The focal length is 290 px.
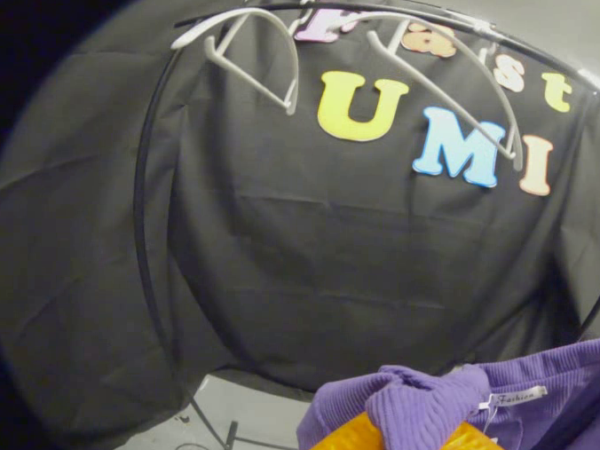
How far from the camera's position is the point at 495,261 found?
1.02m

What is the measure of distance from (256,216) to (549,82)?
1.61 meters

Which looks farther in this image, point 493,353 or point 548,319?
point 493,353

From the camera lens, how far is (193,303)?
113.5 centimetres

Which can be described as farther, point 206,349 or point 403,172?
point 206,349

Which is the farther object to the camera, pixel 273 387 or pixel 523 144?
pixel 273 387

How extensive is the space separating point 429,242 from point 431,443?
3.488 ft

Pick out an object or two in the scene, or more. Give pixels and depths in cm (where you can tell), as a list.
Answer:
- black clothes rail [442,19]
- purple sweater [539,396]: 9.6 cm

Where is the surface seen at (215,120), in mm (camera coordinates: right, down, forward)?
(-360, -454, 1004)

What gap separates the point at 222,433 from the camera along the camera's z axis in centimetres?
87.6

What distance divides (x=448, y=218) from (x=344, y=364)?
0.89m

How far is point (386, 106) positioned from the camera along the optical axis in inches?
39.25

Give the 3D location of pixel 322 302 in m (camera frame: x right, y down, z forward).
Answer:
(0.080, 0.346, 1.090)

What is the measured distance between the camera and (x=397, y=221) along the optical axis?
40.25 inches

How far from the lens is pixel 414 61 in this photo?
95.4cm

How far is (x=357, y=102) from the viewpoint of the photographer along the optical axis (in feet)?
3.30

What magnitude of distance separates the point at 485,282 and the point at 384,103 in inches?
39.34

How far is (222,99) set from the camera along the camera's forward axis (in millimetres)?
989
